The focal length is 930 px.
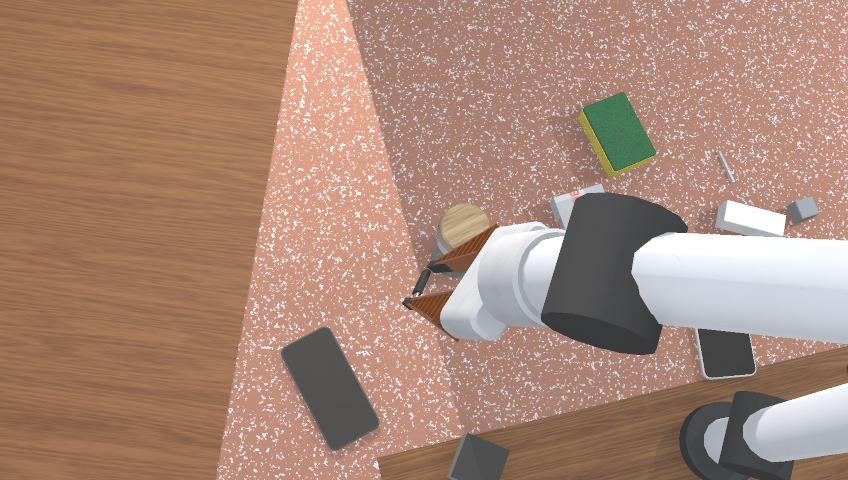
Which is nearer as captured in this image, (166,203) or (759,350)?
(759,350)

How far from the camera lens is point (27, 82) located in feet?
6.474

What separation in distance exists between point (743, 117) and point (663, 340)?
35.6 centimetres

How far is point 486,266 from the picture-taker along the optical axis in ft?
2.348

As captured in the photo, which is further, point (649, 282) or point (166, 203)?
point (166, 203)

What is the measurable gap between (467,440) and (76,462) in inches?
38.47

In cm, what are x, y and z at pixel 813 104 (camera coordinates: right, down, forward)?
(57.0, -19.8, 135.6)

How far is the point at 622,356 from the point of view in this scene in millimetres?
1240

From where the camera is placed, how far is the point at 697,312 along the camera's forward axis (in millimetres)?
568

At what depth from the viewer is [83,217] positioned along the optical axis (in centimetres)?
190.4

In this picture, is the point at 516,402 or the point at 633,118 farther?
the point at 633,118

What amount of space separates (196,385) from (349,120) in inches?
30.52

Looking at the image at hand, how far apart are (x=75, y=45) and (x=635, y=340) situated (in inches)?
68.18

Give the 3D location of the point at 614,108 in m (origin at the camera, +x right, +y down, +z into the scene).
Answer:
(0.266, -0.184, 1.295)

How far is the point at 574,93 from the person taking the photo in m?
1.337

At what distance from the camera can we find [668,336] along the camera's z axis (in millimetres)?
1251

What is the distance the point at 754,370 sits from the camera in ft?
4.055
